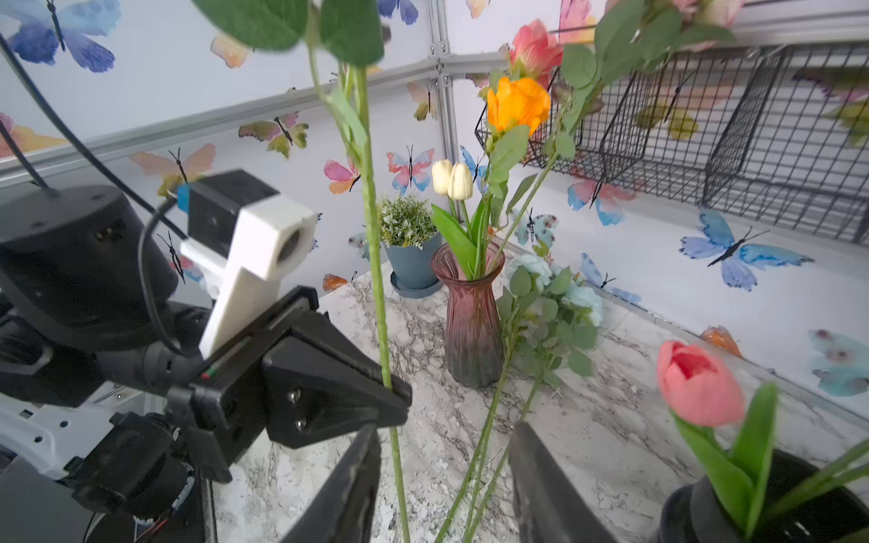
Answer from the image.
[request] How should I move, left or right, to get my gripper in line with the flower at 698,385?
[reply] right
[request] Could you estimate how far the flower at 698,385 is from the camera? Measure in mm. Leave out the unit.
[reply] 150
[request] Are my fingertips within 560 millimeters of the thick green stem at 538,381?
[reply] Yes
